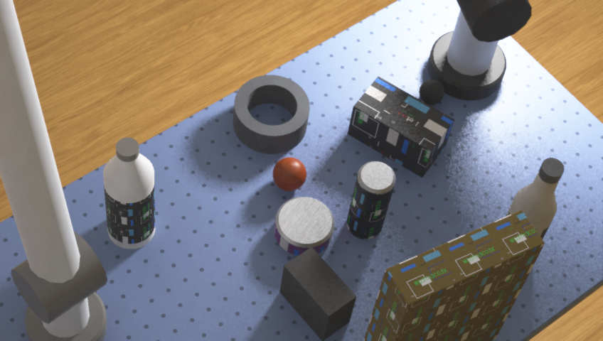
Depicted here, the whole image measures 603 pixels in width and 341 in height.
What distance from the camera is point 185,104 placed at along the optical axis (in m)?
2.656

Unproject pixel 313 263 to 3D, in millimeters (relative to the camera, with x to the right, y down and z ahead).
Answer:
(17, 126, 1663)

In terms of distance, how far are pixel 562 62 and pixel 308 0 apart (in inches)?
23.77

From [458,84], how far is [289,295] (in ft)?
1.500

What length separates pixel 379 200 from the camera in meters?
1.688

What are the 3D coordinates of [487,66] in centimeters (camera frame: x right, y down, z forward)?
(29.2, -16.3, 192.1)

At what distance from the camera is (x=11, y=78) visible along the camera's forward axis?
48.68 inches

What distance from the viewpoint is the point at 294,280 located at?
65.19 inches

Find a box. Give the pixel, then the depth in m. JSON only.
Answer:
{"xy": [399, 126], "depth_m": 1.808}

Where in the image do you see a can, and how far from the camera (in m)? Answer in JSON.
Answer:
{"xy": [370, 199], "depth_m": 1.687}

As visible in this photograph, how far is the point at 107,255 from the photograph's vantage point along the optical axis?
1.729 meters

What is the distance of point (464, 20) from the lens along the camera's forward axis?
1.841m

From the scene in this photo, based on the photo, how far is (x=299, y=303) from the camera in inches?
66.30

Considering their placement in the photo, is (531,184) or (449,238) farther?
(449,238)

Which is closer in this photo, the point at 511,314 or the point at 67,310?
the point at 67,310

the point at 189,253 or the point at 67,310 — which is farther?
the point at 189,253

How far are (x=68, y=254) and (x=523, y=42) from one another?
163.0 centimetres

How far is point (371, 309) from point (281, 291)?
12.9cm

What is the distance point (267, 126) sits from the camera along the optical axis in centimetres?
181.8
